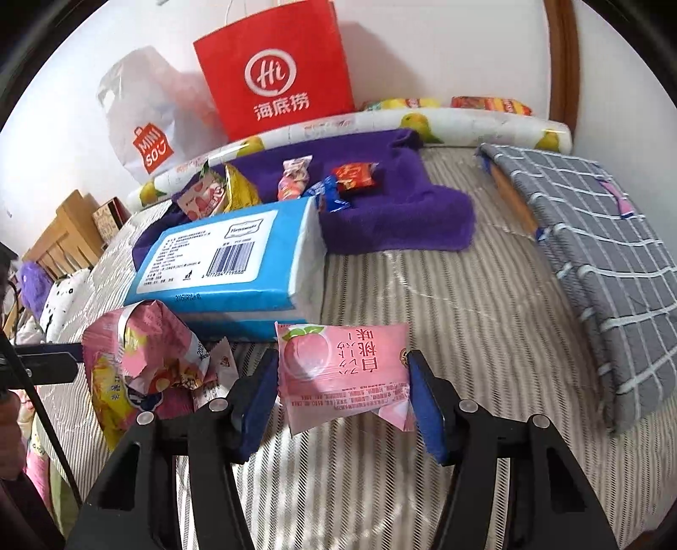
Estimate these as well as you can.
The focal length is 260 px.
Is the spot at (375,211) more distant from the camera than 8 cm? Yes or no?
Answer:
yes
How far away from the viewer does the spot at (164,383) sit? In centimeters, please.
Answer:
~12.2 cm
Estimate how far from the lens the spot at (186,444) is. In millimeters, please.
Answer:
~61 mm
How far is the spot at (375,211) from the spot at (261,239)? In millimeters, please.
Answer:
~88 mm
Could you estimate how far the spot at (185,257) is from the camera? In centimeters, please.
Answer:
~16.1 cm
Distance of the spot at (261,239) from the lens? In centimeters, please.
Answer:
~15.4 cm
